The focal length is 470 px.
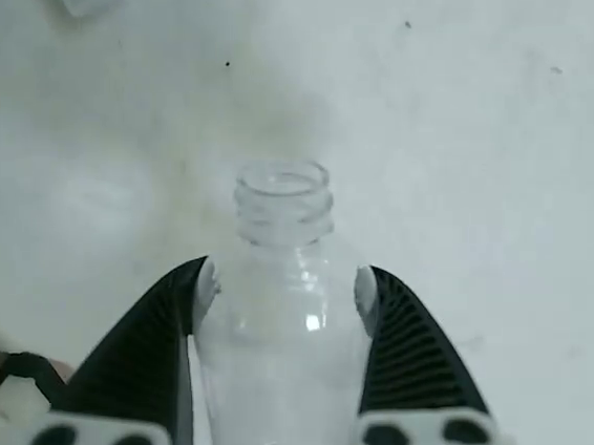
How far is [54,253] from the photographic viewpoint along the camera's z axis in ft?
0.58

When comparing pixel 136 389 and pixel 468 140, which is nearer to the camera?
pixel 136 389

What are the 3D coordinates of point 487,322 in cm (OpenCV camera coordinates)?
(7.3, 3.8, 18.1)

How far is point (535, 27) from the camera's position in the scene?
0.14 m

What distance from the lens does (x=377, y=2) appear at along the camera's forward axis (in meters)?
0.14

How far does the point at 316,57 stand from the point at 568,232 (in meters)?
0.10

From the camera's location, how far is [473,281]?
17.4 cm

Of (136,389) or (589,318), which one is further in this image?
(589,318)

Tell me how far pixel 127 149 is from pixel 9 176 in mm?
45

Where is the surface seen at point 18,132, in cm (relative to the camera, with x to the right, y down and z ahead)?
(-9.4, -3.0, 16.0)

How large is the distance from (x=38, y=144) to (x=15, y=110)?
0.01 meters

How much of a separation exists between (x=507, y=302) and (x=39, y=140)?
0.578ft

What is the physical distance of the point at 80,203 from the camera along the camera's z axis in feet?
0.55

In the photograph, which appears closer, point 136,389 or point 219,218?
point 136,389

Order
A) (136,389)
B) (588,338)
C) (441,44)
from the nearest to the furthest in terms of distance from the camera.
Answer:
1. (136,389)
2. (441,44)
3. (588,338)

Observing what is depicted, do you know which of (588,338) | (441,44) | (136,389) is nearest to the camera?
(136,389)

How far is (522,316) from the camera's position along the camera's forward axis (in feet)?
0.59

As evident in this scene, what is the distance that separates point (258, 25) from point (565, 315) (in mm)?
150

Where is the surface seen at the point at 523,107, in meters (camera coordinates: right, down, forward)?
(0.071, -0.036, 0.149)

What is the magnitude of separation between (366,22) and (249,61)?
0.122 ft

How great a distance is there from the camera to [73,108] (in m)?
0.16

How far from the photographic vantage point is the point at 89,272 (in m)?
0.18

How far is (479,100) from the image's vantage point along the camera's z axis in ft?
0.49
